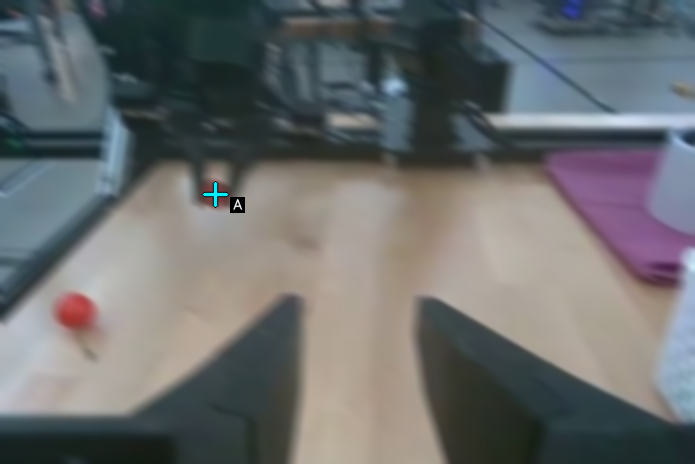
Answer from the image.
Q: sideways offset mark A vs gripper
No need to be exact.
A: left by 9 centimetres
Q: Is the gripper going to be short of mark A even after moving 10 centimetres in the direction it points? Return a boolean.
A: true
